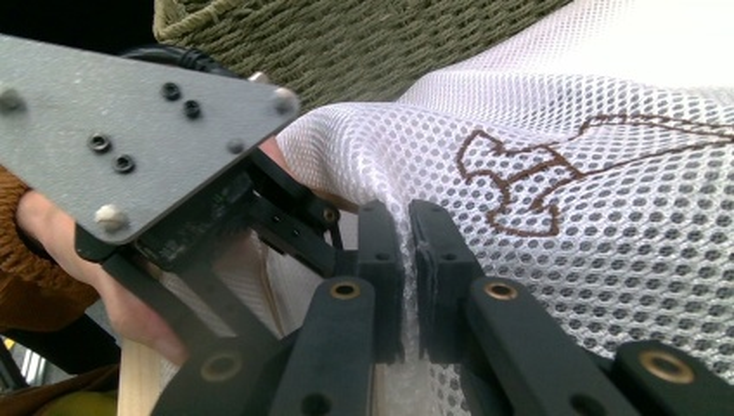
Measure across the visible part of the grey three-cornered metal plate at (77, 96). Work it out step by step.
Physical span ≈ 4.4 cm
Opposite edges: (118, 242), (150, 65)
Span in the image = √((150 − 118)² + (242 − 65)²) = 180 px
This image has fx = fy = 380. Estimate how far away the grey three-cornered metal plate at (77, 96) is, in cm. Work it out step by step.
Depth = focal length × physical span / span in the image = 380 × 4.4 / 180 = 9.3 cm
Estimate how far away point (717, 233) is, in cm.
9.4
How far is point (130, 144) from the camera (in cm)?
8.7
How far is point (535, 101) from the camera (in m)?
0.20
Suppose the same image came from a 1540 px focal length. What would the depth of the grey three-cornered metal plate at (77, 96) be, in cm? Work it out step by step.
Depth = focal length × physical span / span in the image = 1540 × 4.4 / 180 = 37.6 cm
